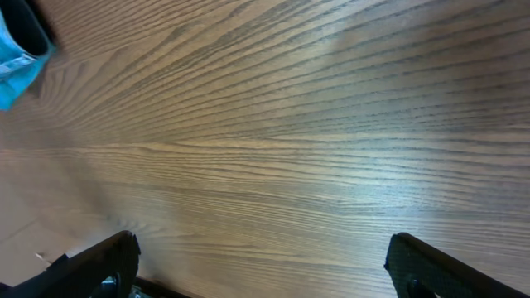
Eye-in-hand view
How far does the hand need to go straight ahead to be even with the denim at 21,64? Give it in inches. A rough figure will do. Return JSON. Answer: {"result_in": 11}
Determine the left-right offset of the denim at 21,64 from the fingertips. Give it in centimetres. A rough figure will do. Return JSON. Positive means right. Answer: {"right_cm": -32}
